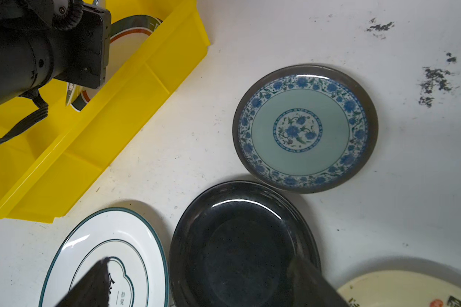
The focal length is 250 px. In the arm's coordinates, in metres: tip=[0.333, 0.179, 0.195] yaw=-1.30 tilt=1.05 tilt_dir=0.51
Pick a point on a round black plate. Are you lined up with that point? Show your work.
Round black plate: at (231, 256)
Spot straight below the gripper: (273, 283)
Gap right in the image ~ -0.040 m
Gap up in the image ~ 0.023 m
Image right, in the arm's axes = (cos(yaw), sin(yaw)) = (cos(-1.30), sin(-1.30)) = (0.267, -0.964)
Image up, in the arm's axes = (-sin(yaw), cos(yaw)) = (0.964, 0.267)
Move = gap right * image right + gap up * image up = -0.040 * (0.267, -0.964) + 0.023 * (0.964, 0.267) = (0.011, 0.045) m
Goal = tip + move = (0.333, 0.179) + (0.011, 0.045) = (0.344, 0.224) m
Length of the move = sqrt(0.011**2 + 0.045**2) = 0.046 m
Lined up (within 0.02 m)? 0.046 >= 0.02, so no
